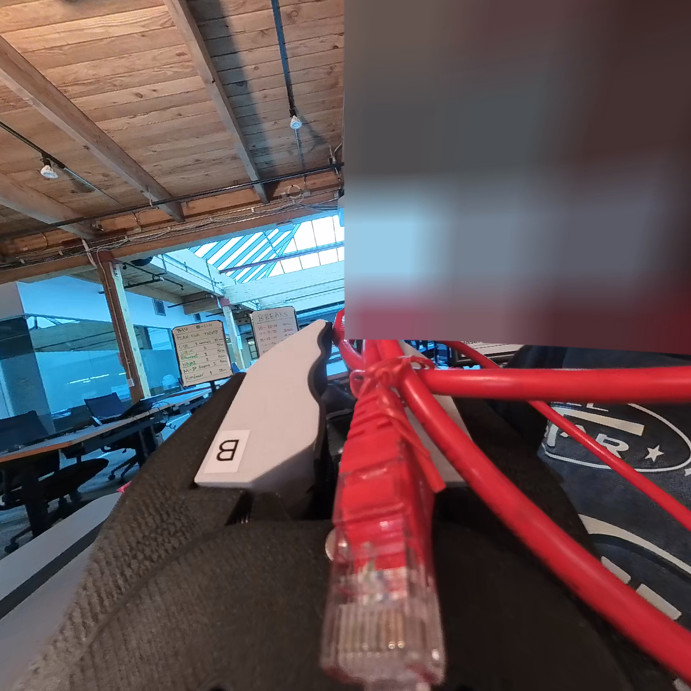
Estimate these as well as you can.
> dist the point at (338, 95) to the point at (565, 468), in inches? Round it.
About 153 inches, straight-line.
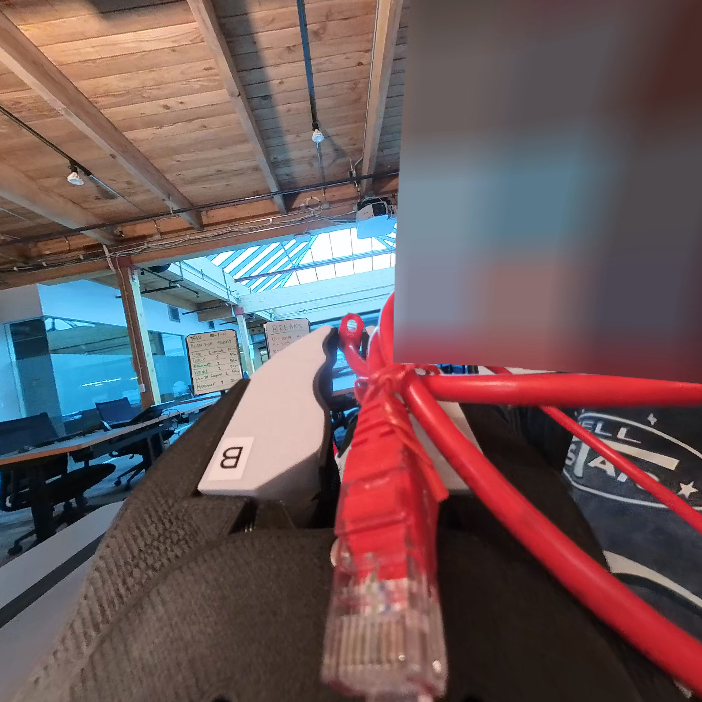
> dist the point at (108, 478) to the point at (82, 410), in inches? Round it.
About 61 inches, straight-line.
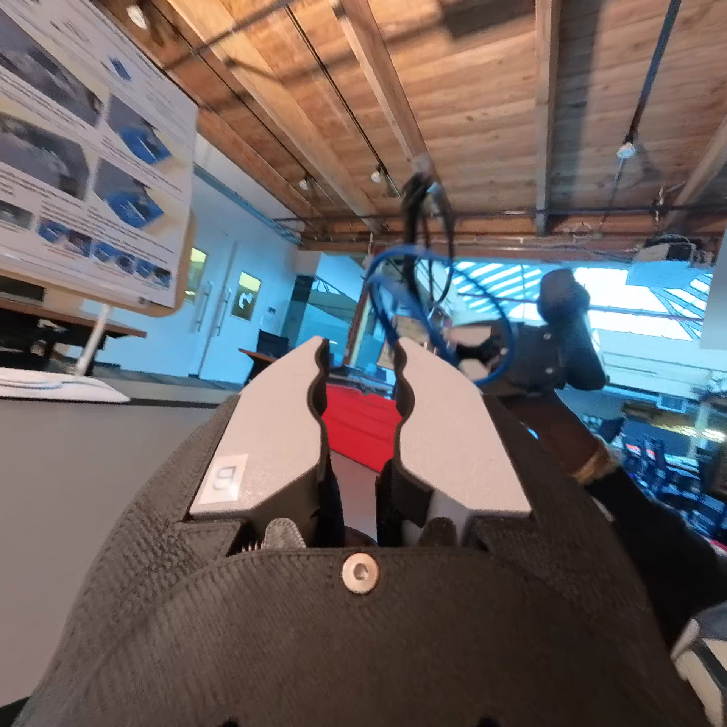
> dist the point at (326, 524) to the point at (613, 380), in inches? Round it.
About 239 inches, straight-line.
